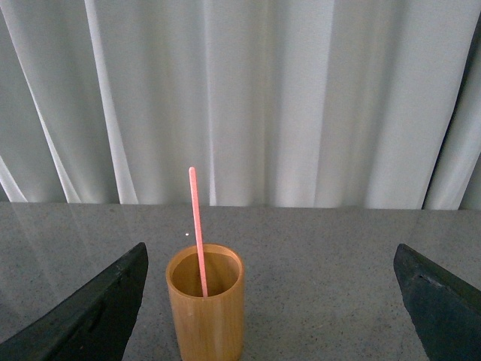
The gripper's remaining advance to be level with the cup is 11.0 cm.
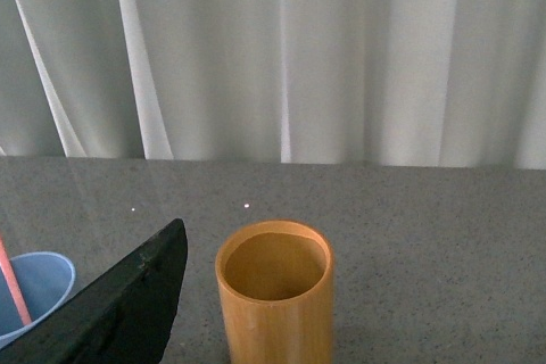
The gripper's remaining advance to be level with the blue cup is 17.4 cm.
